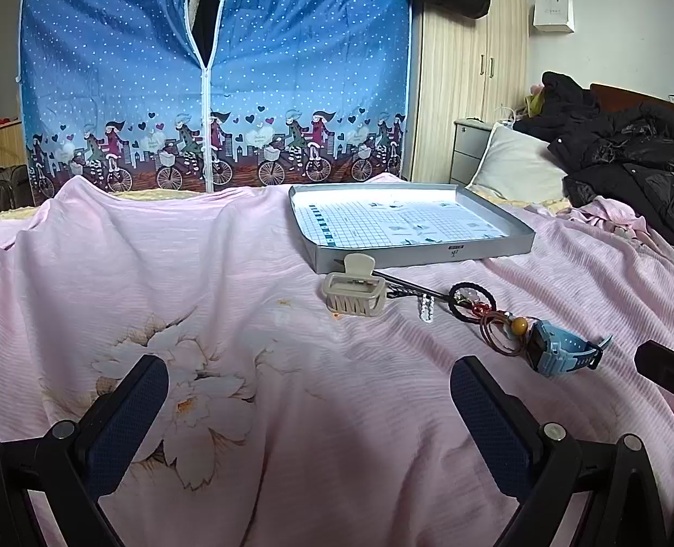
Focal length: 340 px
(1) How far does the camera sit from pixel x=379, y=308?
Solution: approximately 334 mm
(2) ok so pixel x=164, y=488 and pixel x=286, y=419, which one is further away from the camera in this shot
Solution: pixel x=286, y=419
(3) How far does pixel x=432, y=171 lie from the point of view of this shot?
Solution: approximately 1416 mm
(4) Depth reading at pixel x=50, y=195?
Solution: approximately 900 mm
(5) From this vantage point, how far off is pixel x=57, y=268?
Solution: approximately 291 mm
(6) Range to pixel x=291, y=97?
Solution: approximately 1019 mm
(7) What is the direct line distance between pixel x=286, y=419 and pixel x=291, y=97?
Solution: approximately 1091 mm
